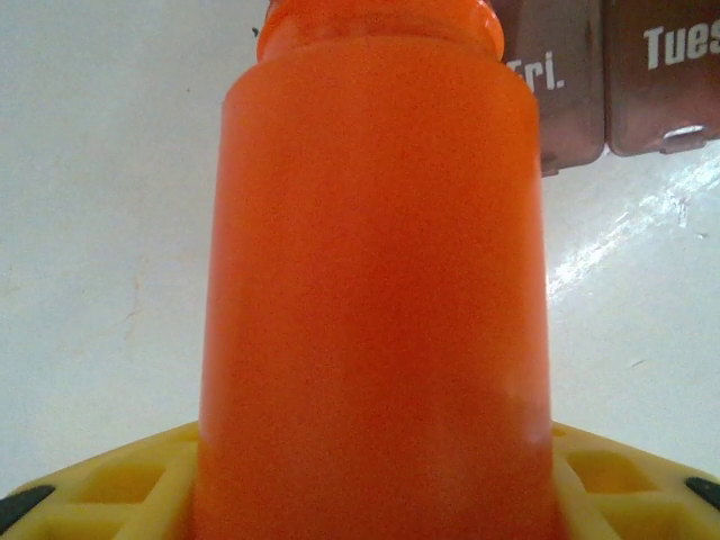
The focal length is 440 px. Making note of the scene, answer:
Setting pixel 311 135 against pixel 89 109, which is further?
pixel 89 109

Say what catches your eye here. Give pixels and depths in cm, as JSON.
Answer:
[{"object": "orange pill bottle", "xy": [377, 281], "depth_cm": 5.7}]

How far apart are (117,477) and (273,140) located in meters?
0.056

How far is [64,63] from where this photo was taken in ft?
0.412

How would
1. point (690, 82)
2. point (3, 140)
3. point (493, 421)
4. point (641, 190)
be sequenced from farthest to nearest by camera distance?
point (3, 140) → point (641, 190) → point (690, 82) → point (493, 421)

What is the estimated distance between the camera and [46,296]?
6.53 inches

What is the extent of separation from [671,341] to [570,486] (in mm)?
100

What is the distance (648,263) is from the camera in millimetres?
125

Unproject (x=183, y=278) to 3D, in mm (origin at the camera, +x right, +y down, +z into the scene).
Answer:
(-61, 3, 152)

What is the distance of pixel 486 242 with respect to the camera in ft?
0.199

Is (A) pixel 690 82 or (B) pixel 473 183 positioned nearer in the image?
(B) pixel 473 183

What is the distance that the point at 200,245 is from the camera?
0.145m

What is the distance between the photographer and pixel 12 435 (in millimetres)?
208

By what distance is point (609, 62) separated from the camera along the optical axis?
0.278 ft

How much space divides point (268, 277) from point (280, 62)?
3.1cm

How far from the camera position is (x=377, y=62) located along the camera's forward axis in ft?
0.198

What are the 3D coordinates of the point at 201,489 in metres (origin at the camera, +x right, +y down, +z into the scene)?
(-0.023, 0.032, 0.064)

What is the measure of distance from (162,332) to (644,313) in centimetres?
16.3
